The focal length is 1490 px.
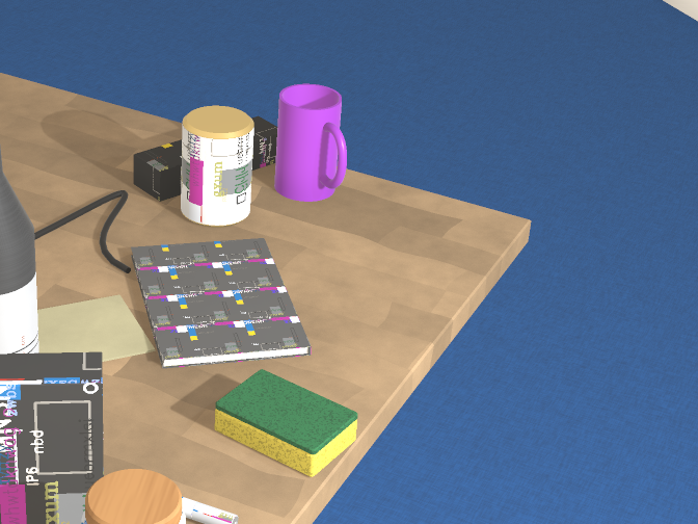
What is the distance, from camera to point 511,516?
8.451 ft

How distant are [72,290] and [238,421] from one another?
28.4 cm

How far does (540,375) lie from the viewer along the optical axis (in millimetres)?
2951

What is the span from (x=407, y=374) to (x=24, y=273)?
0.380m

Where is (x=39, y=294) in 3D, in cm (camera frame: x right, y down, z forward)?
(-29.7, 3.1, 143.5)

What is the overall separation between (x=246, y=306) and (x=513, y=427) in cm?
145.4

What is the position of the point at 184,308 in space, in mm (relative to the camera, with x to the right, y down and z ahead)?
(-156, 44, 1414)

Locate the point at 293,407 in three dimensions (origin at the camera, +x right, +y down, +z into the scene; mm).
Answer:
(-47, 122, 1260)

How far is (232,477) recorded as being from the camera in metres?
1.220

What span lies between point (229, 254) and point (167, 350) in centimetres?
18.4

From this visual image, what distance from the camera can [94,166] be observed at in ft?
5.479

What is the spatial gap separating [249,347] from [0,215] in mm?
311

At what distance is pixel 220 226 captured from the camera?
1.568 metres

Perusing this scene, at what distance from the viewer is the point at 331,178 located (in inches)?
64.59

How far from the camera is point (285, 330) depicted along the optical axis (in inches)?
54.92

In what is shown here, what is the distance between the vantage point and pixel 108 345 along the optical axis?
136.6 centimetres

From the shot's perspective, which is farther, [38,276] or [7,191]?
[38,276]

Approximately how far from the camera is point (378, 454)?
269.5 centimetres

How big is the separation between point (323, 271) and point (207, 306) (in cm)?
14.5
